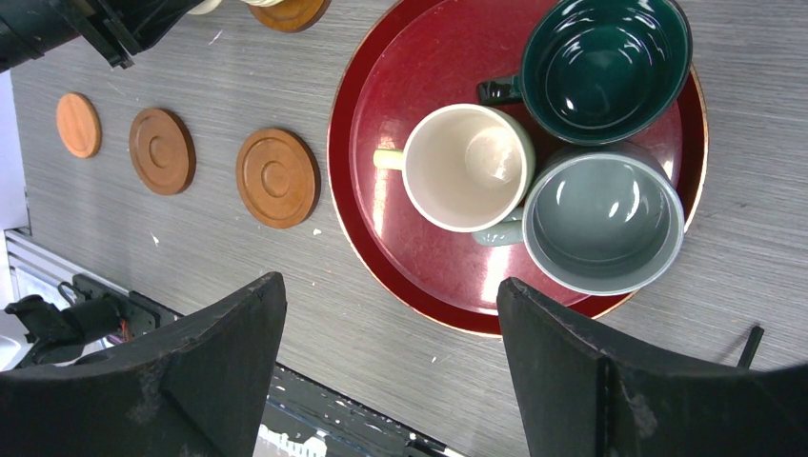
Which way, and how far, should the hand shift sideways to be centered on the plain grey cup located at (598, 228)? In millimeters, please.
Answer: 162 millimeters right.
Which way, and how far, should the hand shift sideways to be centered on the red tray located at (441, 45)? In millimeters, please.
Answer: 40 millimeters right.
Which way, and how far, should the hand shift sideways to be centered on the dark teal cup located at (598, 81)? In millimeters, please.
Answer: 150 millimeters right.
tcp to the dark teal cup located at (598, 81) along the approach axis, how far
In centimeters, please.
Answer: 19.6 centimeters.
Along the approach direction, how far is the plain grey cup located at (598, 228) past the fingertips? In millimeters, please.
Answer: 129 millimeters.
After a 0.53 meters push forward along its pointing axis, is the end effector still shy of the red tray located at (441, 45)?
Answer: No.
